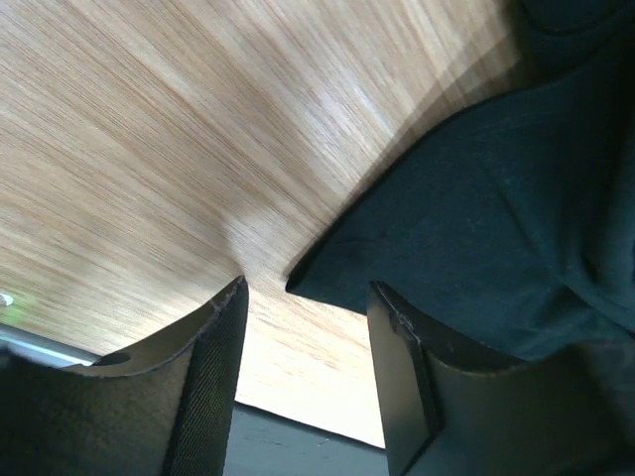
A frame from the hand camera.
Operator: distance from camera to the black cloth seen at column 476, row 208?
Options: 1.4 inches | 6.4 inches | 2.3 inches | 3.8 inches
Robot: 6.4 inches
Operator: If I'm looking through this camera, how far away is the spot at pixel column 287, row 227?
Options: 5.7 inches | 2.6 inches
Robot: 5.7 inches
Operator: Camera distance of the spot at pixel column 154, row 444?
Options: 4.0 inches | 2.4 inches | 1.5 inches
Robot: 2.4 inches
